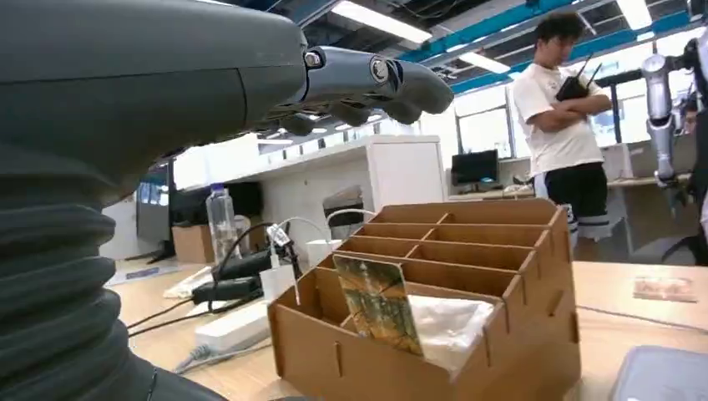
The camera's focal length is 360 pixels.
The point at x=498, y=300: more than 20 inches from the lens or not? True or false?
False.
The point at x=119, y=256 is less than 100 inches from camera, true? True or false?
True.
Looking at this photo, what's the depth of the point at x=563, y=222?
24.8 centimetres.
